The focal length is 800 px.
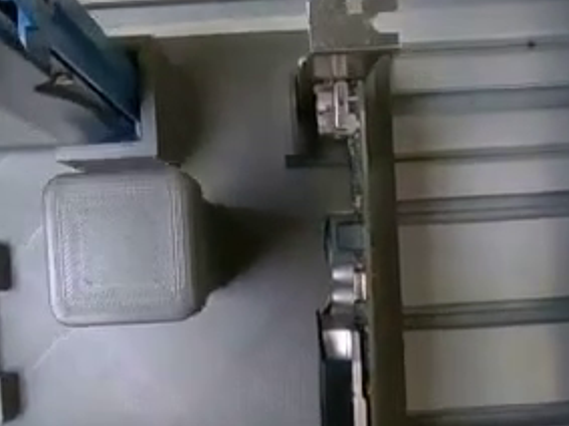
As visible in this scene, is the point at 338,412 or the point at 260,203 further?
the point at 260,203

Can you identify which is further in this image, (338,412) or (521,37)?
(521,37)

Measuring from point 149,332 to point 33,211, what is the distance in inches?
2.36

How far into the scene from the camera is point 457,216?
292 mm

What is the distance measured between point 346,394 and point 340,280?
3.2 cm

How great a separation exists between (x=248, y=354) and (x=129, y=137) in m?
0.087

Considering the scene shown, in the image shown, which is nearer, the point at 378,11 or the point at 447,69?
the point at 378,11

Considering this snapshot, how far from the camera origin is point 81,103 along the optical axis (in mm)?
228

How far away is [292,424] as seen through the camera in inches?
11.18

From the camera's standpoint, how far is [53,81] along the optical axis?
0.209 m

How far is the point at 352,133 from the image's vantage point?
8.37 inches

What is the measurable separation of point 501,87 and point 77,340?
180mm

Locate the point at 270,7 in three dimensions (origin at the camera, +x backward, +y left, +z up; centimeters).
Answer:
(-29.8, 0.5, 7.5)

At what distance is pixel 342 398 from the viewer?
21.2cm

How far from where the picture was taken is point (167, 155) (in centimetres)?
27.1

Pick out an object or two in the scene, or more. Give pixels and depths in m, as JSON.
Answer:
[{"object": "gpu", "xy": [350, 394], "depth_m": 0.211}, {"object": "grey holder tray", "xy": [194, 378], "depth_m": 0.285}, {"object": "grey block", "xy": [123, 248], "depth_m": 0.150}]

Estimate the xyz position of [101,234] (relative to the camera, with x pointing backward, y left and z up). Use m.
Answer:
(-0.150, 0.034, -0.004)

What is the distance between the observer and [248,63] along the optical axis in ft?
0.954
